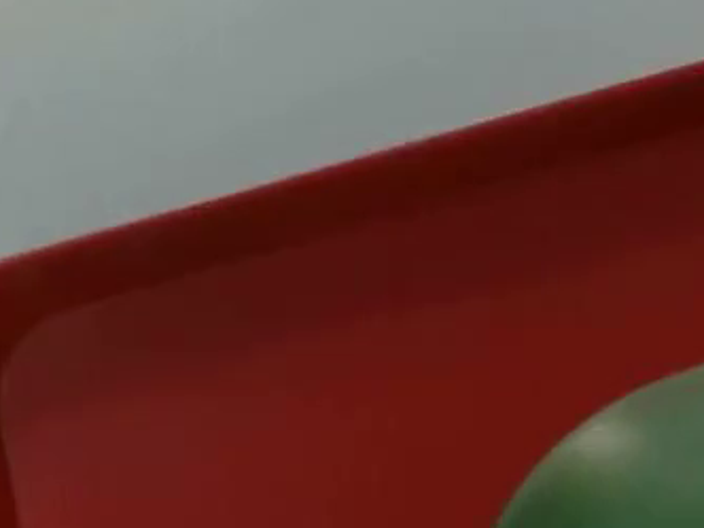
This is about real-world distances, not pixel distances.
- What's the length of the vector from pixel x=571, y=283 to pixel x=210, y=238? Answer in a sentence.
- My estimate is 8.4 cm.
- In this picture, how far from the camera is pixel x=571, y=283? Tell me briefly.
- About 30.1 cm.
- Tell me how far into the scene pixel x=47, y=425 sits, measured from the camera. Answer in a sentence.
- I'd estimate 28.4 cm.
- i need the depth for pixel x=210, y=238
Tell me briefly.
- About 30.2 cm from the camera.
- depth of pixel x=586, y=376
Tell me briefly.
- Estimated at 28.8 cm.
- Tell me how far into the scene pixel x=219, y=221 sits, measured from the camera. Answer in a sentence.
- I'd estimate 30.2 cm.
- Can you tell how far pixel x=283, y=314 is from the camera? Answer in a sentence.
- It's roughly 29.7 cm from the lens.
